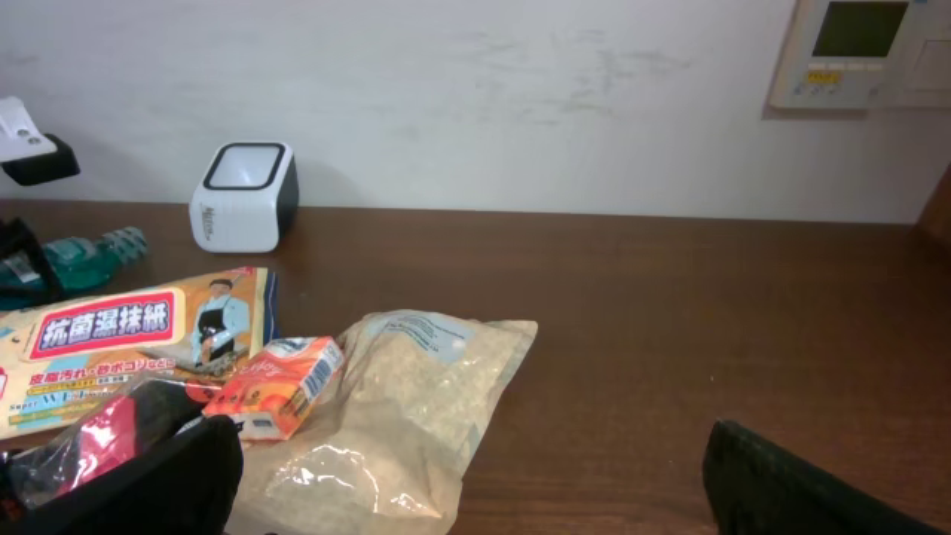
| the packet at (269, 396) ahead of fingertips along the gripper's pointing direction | 146 mm |
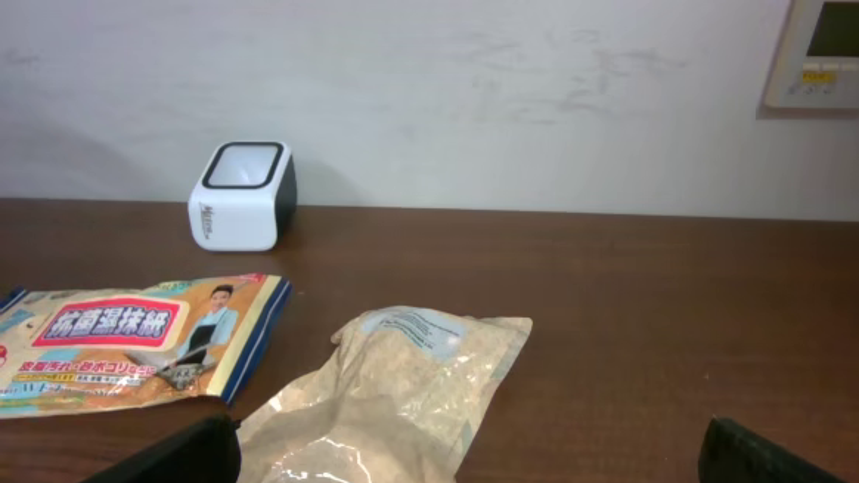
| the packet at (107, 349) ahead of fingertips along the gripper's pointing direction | 199 mm |
